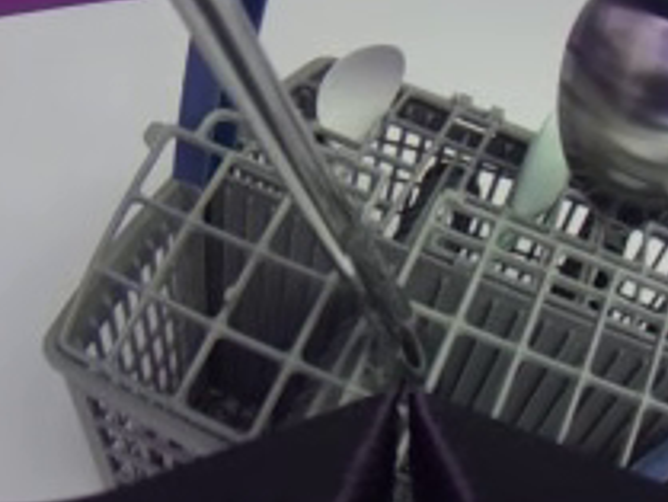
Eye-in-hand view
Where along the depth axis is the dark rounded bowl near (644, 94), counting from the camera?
14.5 cm
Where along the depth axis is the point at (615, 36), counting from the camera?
14.6 cm
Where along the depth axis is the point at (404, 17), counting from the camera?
53.4 cm
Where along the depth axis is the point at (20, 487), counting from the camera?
24.6 cm
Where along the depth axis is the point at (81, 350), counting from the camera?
14.8 cm
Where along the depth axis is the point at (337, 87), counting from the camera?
21.2 cm
